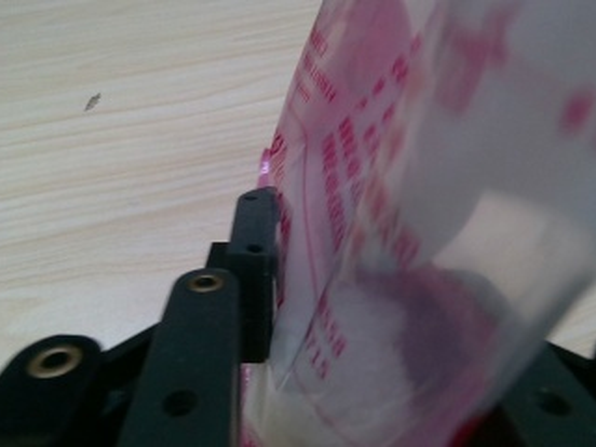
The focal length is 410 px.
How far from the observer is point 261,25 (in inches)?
10.98

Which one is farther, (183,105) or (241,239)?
(183,105)

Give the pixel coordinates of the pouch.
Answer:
(410, 224)

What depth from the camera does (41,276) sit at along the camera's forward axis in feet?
0.517

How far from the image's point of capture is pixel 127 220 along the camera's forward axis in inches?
6.89

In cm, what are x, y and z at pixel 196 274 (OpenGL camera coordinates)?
(-2.0, -1.0, -7.9)

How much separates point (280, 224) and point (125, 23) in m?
0.255

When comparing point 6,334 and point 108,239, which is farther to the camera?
point 108,239

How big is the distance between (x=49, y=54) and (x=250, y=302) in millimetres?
258

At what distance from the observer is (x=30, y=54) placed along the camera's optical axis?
0.829 feet

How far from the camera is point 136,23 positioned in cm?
27.8

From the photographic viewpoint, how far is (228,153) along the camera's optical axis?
0.660 ft

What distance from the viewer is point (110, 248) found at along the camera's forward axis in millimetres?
166

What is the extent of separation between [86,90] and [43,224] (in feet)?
0.322

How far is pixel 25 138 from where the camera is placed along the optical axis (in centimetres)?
20.6

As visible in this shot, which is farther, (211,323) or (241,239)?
(241,239)

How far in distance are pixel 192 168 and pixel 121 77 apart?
0.094 meters

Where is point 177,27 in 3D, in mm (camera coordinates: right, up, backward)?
(-83, 136, -276)
